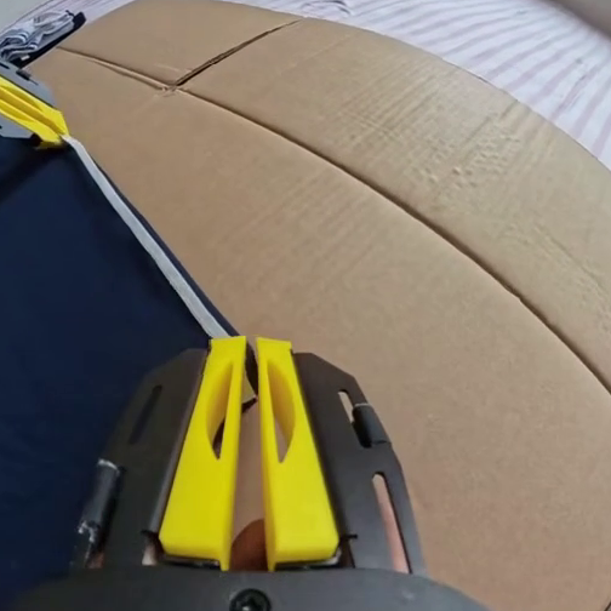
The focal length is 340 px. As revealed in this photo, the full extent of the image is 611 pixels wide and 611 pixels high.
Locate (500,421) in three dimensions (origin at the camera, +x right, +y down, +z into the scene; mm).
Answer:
(157, 85, 239)

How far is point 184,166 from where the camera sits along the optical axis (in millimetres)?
376

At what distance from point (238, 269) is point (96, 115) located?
414 mm

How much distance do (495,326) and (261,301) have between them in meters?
0.205

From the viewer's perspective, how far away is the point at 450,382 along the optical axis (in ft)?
0.834

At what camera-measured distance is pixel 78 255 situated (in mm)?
304

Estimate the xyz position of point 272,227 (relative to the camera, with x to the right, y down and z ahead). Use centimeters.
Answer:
(-3.1, -7.7, 33.1)

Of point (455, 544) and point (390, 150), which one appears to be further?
point (390, 150)

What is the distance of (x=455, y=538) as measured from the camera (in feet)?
0.666

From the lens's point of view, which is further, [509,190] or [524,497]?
[509,190]

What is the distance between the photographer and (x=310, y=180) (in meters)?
0.359

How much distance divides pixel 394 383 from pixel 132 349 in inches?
8.59

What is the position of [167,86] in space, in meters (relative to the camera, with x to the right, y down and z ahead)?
(-0.206, -0.363, 0.464)

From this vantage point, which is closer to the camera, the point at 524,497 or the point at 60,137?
the point at 524,497

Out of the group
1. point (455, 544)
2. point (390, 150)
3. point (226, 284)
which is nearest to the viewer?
point (455, 544)

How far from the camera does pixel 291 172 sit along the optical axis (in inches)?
14.36

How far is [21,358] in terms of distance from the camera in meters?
0.255

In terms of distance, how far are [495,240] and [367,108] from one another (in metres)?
0.238

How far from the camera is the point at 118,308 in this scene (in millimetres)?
278

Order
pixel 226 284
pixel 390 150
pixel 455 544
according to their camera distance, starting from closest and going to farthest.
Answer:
pixel 455 544, pixel 226 284, pixel 390 150

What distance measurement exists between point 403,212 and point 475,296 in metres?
0.107

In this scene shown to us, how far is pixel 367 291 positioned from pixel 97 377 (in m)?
0.247

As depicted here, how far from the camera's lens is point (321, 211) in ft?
1.111
